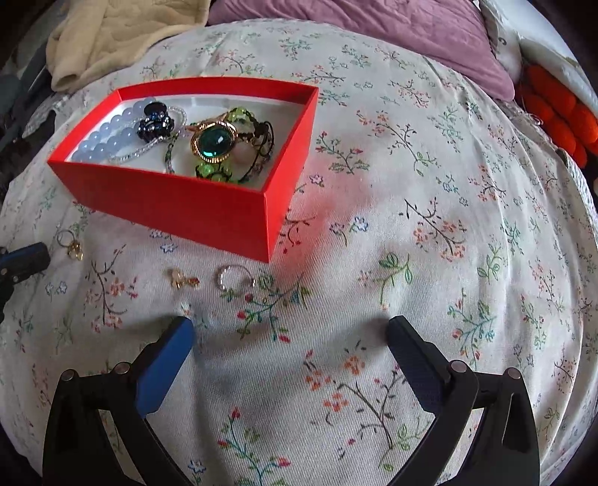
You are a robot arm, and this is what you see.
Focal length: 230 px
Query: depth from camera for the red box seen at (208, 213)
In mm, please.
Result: approximately 99 mm
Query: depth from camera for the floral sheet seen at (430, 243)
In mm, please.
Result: approximately 139 mm
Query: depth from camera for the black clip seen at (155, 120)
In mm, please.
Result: approximately 115 mm
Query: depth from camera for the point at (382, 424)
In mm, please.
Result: approximately 92 mm
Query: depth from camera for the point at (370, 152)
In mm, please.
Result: approximately 174 mm
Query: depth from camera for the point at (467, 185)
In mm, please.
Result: approximately 170 mm
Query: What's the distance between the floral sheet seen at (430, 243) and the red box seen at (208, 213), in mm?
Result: approximately 140 mm
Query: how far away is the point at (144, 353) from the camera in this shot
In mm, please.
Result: approximately 72 mm
